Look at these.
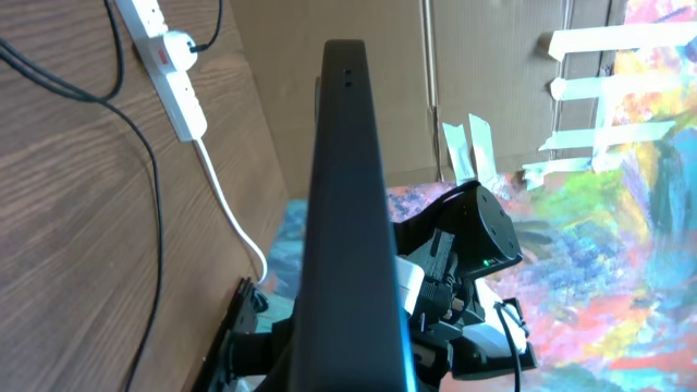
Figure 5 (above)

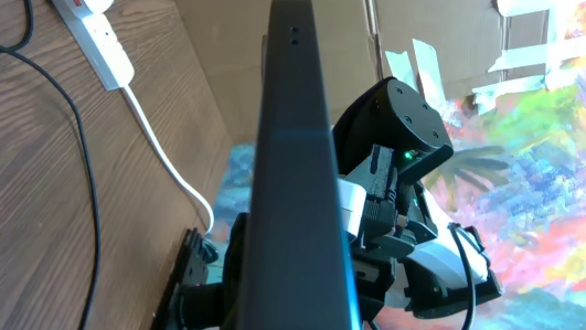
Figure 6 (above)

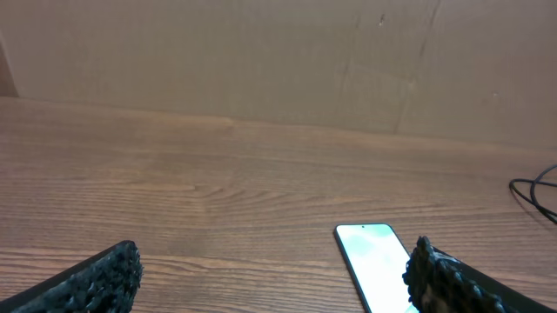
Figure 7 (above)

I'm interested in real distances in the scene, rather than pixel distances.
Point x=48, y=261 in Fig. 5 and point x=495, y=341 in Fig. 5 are 48.1 cm apart.
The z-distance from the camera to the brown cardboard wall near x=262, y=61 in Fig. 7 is 57.0 cm.
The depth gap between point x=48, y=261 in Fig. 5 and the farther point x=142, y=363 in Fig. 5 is 9.1 cm.
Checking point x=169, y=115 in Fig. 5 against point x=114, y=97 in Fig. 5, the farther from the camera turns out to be point x=169, y=115 in Fig. 5.
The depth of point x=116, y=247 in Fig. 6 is 47.7 cm.
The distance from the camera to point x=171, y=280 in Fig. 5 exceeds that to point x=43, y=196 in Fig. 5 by 15.9 cm.
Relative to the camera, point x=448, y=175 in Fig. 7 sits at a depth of 51.2 cm.
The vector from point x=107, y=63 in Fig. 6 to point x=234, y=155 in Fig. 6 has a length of 58.5 cm.
